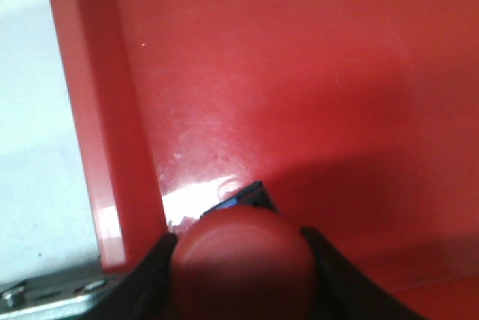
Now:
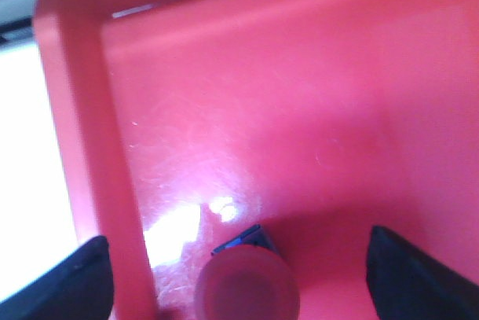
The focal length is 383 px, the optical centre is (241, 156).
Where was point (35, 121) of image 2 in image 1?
[37, 43]
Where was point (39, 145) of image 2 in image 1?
[42, 69]
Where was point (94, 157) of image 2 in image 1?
[100, 78]
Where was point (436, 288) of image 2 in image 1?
on the gripper
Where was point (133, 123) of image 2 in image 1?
[142, 43]
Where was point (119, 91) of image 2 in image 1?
[126, 10]
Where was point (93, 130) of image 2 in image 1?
[99, 50]
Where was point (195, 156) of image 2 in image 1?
[208, 81]
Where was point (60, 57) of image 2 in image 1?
out of view
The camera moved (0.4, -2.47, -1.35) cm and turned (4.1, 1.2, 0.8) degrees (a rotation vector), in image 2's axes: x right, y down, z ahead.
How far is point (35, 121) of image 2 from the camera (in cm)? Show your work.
In image 1: (37, 43)
Lens distortion: small
With the camera's turn undone = (37, 43) rotated by (-4.1, -1.2, -0.8) degrees = (29, 74)
Shift in y = 74 - 121 = -47 px
Pixels from centre = 74 - 156 = -82 px
Depth = (focal length × move down - pixels from centre × move ahead) / shift = (383 × (-2.47) - (-82) × (-1.35)) / (-47) = (-946.01 - 110.7) / (-47) = -1056.71 / (-47) = 22.5 cm
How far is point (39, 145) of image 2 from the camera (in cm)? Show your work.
In image 1: (42, 69)
Lens distortion: small
With the camera's turn undone = (42, 69) rotated by (-4.1, -1.2, -0.8) degrees = (33, 99)
Shift in y = 99 - 145 = -46 px
Pixels from centre = 99 - 156 = -57 px
Depth = (focal length × move down - pixels from centre × move ahead) / shift = (383 × (-2.47) - (-57) × (-1.35)) / (-46) = (-946.01 - 76.95) / (-46) = -1022.96 / (-46) = 22.2 cm
